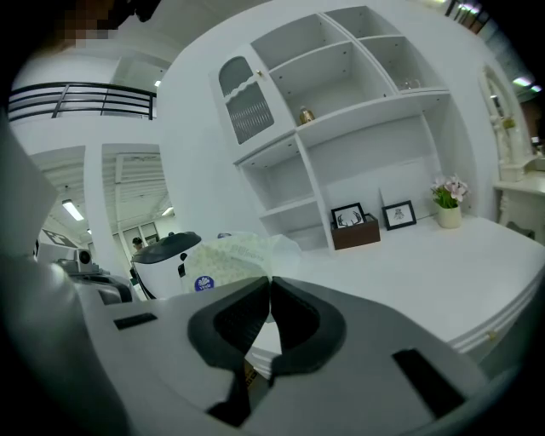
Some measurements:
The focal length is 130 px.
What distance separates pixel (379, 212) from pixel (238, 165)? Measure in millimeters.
From pixel (379, 212) to pixel (238, 165) it is 734 millimeters.
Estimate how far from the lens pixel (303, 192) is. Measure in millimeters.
Seen from the camera, pixel (303, 192) lies at a depth of 691 millimeters.
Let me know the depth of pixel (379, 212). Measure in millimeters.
Pixel (379, 212) sits 555 millimeters from the camera.
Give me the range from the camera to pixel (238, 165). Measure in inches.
In this image, the depth of pixel (238, 165) is roughly 21.5 inches.
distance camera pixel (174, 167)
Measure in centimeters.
Pixel (174, 167) has a depth from the camera of 121.0 centimeters.
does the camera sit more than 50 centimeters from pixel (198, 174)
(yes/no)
Yes
